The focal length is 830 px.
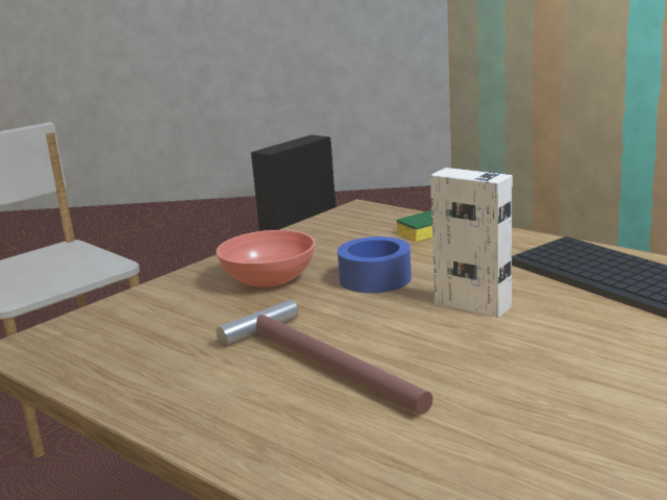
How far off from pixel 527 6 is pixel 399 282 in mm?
753

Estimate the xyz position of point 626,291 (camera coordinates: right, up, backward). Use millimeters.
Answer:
(386, -54, -1071)

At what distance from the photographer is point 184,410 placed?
2.957 feet

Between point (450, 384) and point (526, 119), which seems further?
point (526, 119)

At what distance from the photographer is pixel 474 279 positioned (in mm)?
1063

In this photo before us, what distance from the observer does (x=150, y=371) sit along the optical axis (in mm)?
995

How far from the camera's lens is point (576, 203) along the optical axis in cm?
168.0

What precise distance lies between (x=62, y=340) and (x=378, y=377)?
1.492 ft

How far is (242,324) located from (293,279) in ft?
0.683

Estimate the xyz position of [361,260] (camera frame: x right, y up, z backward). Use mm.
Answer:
(39, -15, -1157)

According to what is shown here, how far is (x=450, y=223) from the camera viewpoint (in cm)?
105.9

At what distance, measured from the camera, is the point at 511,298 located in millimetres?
1081

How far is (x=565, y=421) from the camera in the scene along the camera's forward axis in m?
0.821

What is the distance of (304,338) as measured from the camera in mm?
990

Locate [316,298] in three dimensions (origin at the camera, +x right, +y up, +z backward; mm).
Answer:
(-24, -68, -1166)

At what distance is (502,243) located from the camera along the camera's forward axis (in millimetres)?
1035

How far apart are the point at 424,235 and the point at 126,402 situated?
1.984ft

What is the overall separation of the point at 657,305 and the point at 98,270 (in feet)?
5.978

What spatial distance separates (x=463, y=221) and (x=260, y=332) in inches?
11.58
